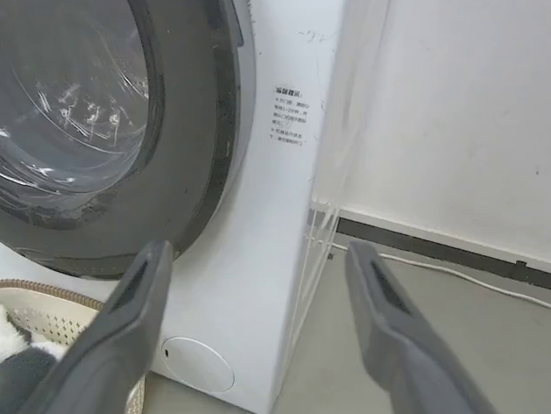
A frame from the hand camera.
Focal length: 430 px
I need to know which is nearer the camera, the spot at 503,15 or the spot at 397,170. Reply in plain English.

For the spot at 503,15 versus the spot at 397,170, closer to the camera is the spot at 503,15.

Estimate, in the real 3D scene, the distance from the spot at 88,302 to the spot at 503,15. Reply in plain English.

As the crow flies, the spot at 88,302 to the spot at 503,15 is 78.7 cm.

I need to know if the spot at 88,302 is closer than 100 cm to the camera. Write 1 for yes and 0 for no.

1

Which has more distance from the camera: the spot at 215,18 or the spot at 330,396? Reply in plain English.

Of the two, the spot at 330,396 and the spot at 215,18, the farther is the spot at 330,396.

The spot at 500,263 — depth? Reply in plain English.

The distance from the camera to the spot at 500,263 is 93.2 cm.

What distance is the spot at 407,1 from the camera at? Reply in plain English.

The depth of the spot at 407,1 is 76.3 cm.

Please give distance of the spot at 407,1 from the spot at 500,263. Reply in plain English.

The real-world distance between the spot at 407,1 and the spot at 500,263 is approximately 56.0 cm.

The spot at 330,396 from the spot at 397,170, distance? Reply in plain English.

The spot at 397,170 lies at a distance from the spot at 330,396 of about 47.1 cm.

